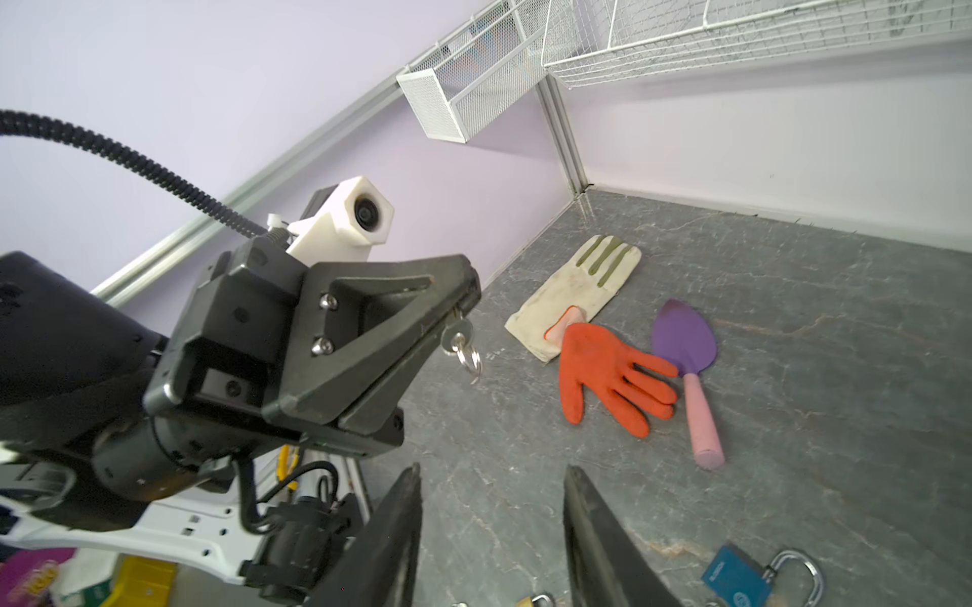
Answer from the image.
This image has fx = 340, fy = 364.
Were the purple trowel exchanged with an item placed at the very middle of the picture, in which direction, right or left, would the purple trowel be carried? left
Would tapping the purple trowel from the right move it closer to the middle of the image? yes
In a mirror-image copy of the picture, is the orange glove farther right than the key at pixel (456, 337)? no
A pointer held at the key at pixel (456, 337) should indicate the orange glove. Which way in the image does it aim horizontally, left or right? right
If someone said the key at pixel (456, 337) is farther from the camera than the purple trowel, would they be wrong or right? wrong
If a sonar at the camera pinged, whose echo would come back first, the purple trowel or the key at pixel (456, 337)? the key
